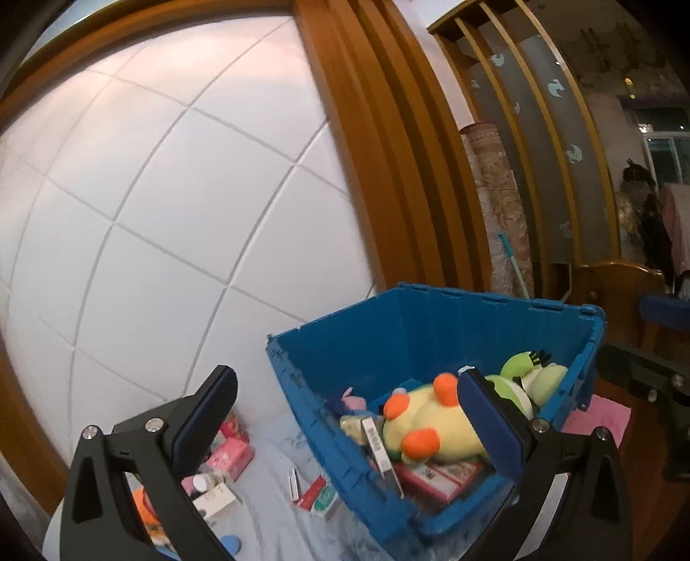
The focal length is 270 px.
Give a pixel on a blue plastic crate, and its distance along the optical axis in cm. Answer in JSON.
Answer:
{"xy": [414, 328], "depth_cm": 71.6}

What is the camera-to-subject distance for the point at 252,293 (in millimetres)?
735

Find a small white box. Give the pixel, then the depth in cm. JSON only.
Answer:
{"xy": [215, 500], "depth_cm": 40.6}

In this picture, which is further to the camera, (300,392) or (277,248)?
(277,248)

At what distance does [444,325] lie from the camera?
0.601 metres

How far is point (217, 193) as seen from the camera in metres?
0.662

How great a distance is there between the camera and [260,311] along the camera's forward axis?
0.751 meters

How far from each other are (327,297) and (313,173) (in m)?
0.394

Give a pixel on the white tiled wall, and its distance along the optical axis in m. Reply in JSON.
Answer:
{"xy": [172, 215], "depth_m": 0.614}

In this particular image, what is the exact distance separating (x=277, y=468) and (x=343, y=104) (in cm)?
103.8

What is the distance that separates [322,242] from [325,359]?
354 millimetres

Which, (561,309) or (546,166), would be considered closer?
(561,309)

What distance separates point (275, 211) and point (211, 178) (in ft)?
0.724

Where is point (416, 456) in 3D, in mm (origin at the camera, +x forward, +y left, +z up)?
(246, -81, -183)

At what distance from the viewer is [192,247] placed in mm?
650

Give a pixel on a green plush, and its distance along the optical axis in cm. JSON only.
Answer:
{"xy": [531, 379], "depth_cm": 30.7}

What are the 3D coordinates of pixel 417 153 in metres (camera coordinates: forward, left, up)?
(0.762, -0.243, 0.452)

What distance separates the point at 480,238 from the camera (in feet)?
2.921

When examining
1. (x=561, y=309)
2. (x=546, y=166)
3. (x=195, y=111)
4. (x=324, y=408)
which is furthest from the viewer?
(x=546, y=166)

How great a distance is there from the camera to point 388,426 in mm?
342

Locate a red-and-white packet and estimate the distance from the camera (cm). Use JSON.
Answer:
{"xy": [309, 496], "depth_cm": 42.0}

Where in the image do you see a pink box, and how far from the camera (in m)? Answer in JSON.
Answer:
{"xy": [230, 457], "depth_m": 0.529}

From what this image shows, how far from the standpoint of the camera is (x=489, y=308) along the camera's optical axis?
466 millimetres
